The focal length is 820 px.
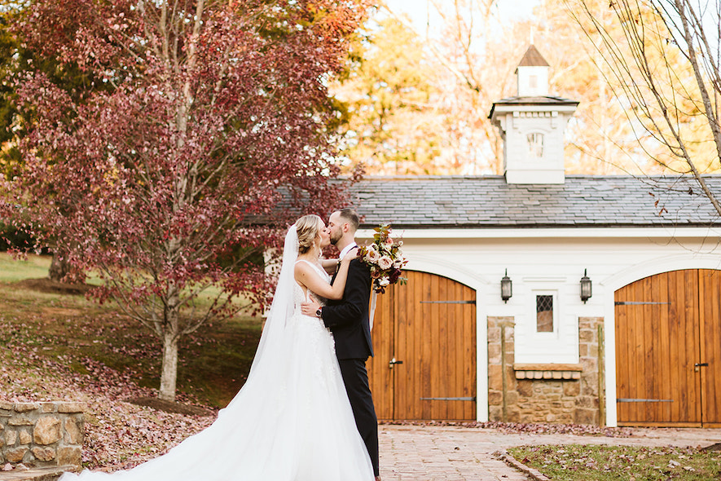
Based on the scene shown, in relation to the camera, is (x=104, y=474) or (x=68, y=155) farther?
(x=68, y=155)

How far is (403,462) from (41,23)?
9232mm

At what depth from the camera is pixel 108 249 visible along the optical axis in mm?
11284

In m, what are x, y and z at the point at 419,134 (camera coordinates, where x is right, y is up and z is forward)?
(1.77, 3.20, 24.91)

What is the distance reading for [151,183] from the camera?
11.6 m

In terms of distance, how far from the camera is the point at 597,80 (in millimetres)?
27370

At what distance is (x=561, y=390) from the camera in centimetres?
1402

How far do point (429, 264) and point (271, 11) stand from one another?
18.7 feet

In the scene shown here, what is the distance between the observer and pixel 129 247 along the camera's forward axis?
37.2 feet

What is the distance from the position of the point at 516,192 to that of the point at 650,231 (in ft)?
8.18

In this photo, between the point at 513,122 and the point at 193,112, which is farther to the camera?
the point at 513,122

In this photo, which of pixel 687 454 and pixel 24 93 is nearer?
pixel 687 454

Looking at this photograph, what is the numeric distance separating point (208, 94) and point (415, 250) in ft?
14.5

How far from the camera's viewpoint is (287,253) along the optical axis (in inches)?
270

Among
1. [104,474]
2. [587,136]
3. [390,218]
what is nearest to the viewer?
[104,474]

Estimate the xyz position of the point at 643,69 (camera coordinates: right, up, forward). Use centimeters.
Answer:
(331, 200, 976)

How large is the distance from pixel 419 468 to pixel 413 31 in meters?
18.6

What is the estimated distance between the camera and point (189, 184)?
1248 centimetres

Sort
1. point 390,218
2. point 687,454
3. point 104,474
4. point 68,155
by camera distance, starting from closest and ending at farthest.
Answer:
point 104,474, point 687,454, point 68,155, point 390,218

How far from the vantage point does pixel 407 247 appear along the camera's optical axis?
14240 mm

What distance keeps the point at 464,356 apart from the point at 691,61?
6.53m

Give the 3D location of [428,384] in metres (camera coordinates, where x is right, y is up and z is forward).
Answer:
(1.16, -2.45, 14.06)

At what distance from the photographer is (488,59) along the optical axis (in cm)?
2445
